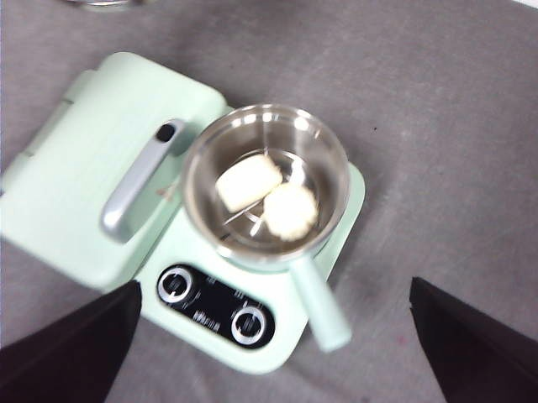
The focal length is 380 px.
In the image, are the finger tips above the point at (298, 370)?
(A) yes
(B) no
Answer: A
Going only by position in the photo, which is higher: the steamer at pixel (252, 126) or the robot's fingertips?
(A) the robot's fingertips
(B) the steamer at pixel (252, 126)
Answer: B
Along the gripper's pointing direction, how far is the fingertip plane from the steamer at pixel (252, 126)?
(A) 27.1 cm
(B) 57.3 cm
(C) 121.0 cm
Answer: A
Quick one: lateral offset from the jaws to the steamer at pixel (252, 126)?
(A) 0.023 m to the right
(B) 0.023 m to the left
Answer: B
